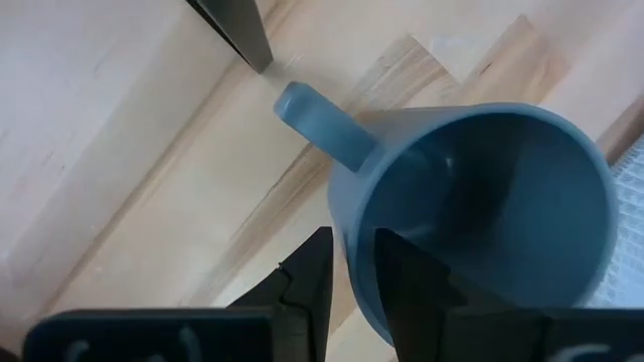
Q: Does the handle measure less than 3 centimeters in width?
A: Yes
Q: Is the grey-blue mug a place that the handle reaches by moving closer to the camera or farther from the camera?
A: Farther
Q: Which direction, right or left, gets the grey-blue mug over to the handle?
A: Left
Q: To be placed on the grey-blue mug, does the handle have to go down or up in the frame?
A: Down
